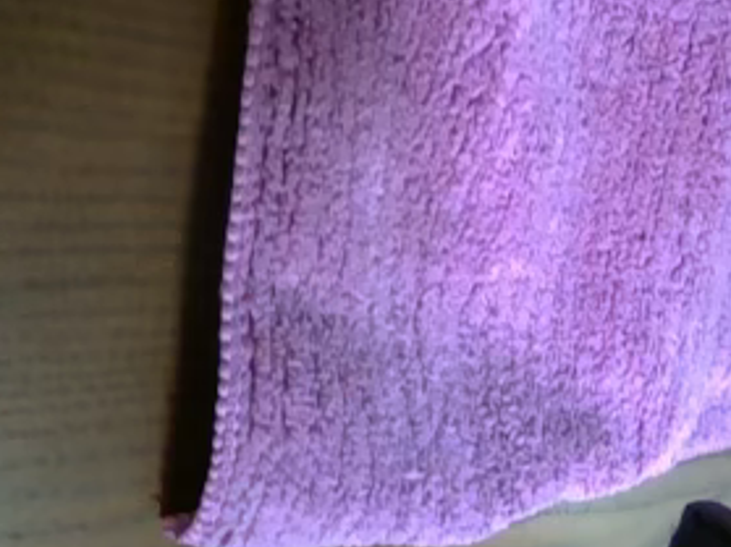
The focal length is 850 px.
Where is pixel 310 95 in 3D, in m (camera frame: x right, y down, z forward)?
(-0.009, -0.029, 0.137)

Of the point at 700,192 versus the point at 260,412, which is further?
the point at 700,192

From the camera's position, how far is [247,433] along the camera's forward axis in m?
0.145

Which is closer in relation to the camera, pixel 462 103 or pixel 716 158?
pixel 462 103

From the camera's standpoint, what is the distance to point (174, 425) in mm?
144

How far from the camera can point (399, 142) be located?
0.494 ft

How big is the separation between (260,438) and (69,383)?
0.035m

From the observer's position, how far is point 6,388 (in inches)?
4.83

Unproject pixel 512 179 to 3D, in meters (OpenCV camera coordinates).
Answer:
(0.028, -0.019, 0.170)

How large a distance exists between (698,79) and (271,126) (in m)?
0.113

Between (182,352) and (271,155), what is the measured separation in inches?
1.42

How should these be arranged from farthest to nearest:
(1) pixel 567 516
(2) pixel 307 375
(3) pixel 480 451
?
(1) pixel 567 516, (3) pixel 480 451, (2) pixel 307 375

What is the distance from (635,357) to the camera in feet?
0.696

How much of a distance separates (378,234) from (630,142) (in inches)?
2.83

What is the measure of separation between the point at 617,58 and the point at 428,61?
57mm

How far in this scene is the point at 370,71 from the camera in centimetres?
14.3

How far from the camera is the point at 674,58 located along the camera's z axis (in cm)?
19.4

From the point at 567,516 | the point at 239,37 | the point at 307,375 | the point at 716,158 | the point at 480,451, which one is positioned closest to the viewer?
the point at 239,37

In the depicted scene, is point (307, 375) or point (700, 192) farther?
point (700, 192)

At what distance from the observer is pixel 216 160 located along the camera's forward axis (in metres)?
0.135

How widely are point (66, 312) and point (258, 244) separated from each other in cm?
3.3

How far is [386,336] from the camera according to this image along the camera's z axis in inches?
6.42

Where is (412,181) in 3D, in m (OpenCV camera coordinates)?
(0.008, -0.017, 0.155)
